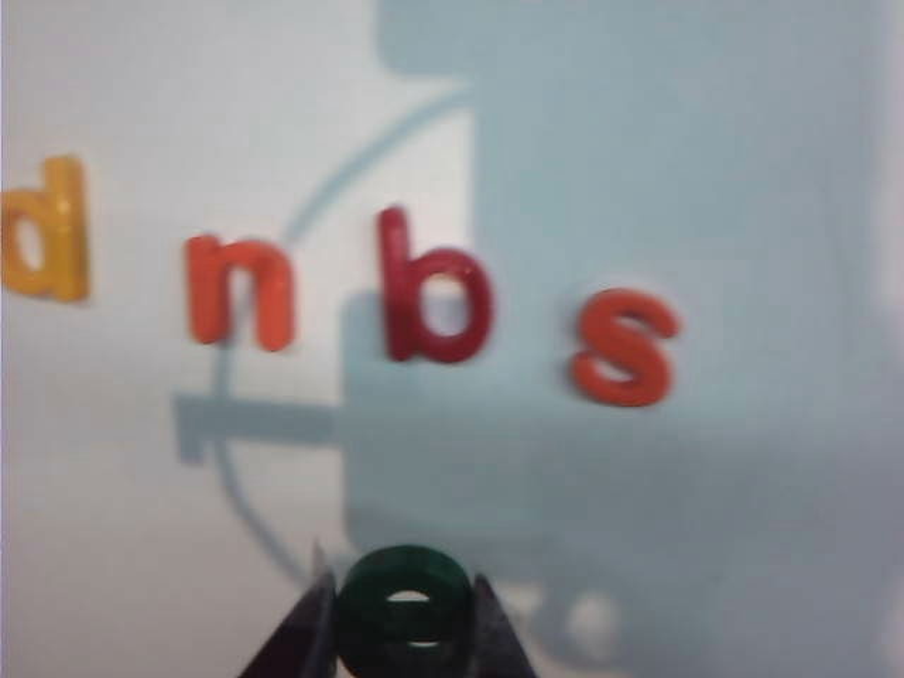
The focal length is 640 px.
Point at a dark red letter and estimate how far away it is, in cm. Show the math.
Position in the image: (410, 338)
Endpoints: (384, 287), (487, 280)
Size in the image = √((487 − 384)² + (287 − 280)²) = 103 px
Real size ≈ 2.1 cm
Depth = focal length × real size ÷ size in the image = 640 × 2.1 ÷ 103 = 13.0 cm
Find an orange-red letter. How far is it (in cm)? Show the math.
Position in the image: (623, 345)
Endpoints: (614, 404), (636, 291)
Size in the image = √((636 − 614)² + (404 − 291)²) = 115 px
Real size ≈ 2.3 cm
Depth = focal length × real size ÷ size in the image = 640 × 2.3 ÷ 115 = 12.8 cm
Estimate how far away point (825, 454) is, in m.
0.132
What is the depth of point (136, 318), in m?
0.149
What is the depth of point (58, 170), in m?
0.137
